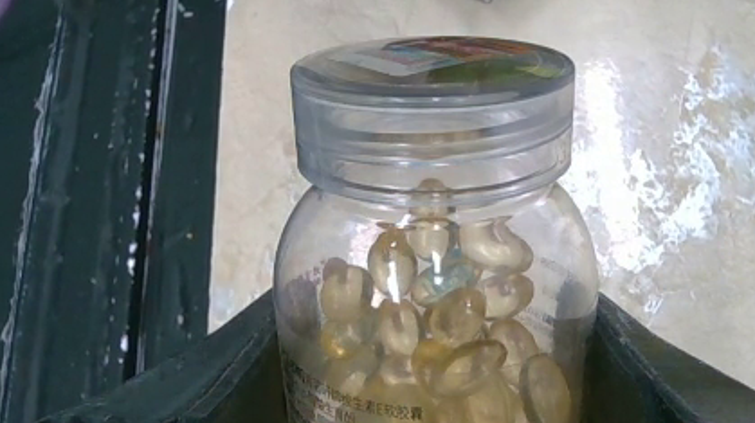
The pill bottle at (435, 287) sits 5.9 centimetres from the gripper's fingertips.
